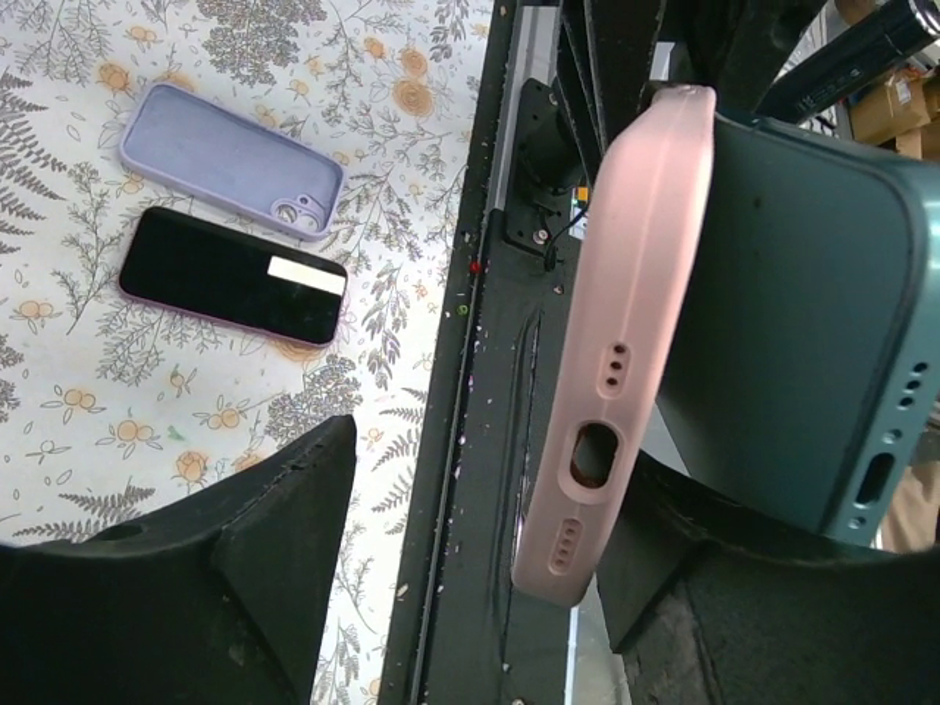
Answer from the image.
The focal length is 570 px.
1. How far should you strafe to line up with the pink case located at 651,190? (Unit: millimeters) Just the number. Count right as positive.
+24
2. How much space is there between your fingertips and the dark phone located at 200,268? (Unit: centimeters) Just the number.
32.0
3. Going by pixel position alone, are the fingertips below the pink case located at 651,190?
Yep.
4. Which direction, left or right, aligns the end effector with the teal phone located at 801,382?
right
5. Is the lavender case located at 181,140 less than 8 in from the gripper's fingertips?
Nope.
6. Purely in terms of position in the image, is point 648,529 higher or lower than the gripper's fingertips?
Lower.
